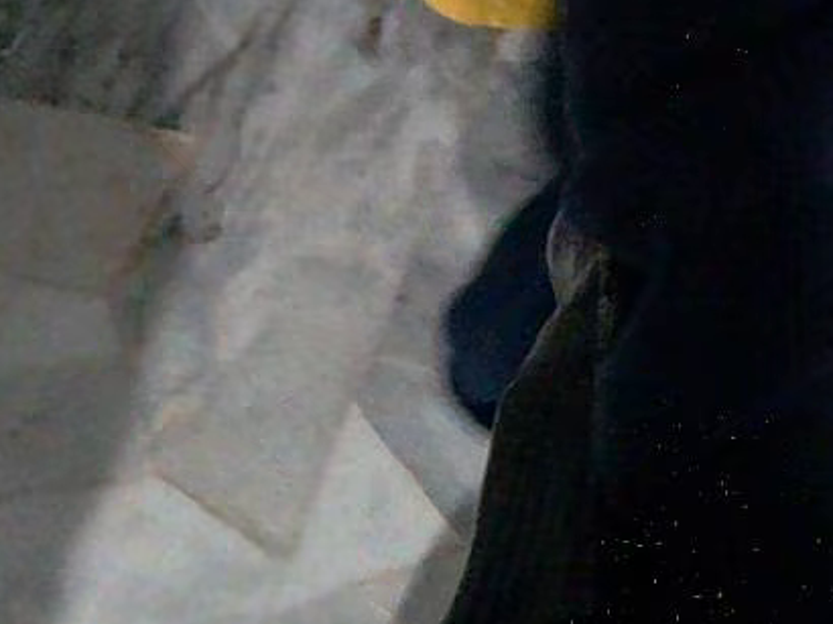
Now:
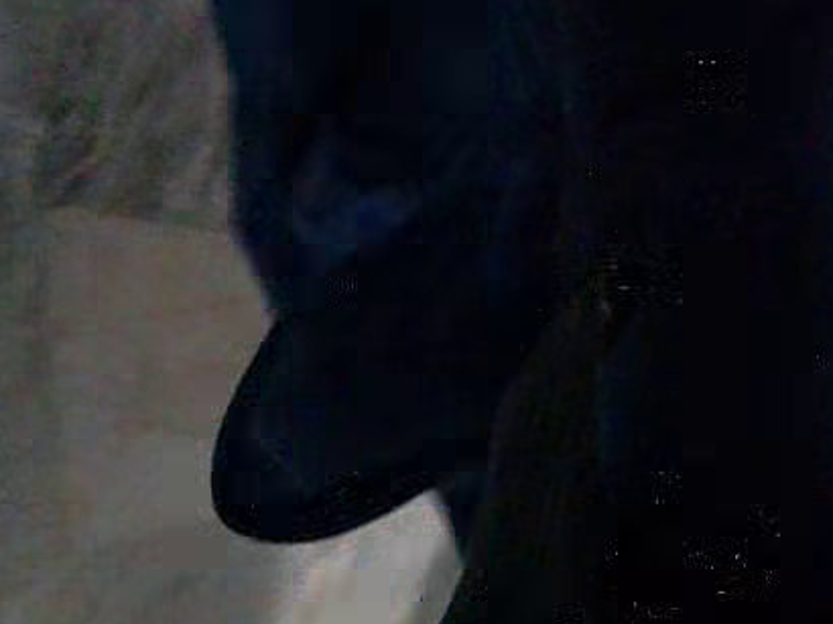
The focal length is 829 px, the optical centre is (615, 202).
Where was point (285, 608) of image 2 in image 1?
[135, 436]
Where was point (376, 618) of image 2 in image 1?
[215, 448]
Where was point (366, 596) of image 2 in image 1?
[208, 429]
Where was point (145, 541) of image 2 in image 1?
[18, 377]
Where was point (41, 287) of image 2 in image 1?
out of view
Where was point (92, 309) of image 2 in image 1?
out of view
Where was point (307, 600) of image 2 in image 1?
[156, 430]
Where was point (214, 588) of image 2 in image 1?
[75, 418]
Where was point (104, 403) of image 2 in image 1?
out of view
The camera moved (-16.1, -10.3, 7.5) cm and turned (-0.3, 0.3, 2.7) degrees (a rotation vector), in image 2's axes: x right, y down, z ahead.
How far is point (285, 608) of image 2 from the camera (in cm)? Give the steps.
Match in image 1: (135, 436)
Lens distortion: small
Corrected for the turn = (135, 436) rotated by (0.3, -0.3, -2.7) degrees = (141, 454)
Disparity in y = 454 − 608 = -154 px
Pixels from centre = 454 − 202 = 252 px
Depth = (focal length × move down − pixels from centre × move ahead) ÷ disparity = (829 × (-10.3) − 252 × 7.5) ÷ (-154) = (-8538.7 − 1890) ÷ (-154) = -10428.7 ÷ (-154) = 67.7 cm
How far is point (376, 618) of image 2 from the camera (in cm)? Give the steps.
Match in image 1: (215, 448)
Lens distortion: small
Corrected for the turn = (215, 448) rotated by (0.3, -0.3, -2.7) degrees = (222, 463)
Disparity in y = 463 − 618 = -155 px
Pixels from centre = 463 − 202 = 261 px
Depth = (focal length × move down − pixels from centre × move ahead) ÷ disparity = (829 × (-10.3) − 261 × 7.5) ÷ (-155) = (-8538.7 − 1957.5) ÷ (-155) = -10496.2 ÷ (-155) = 67.7 cm
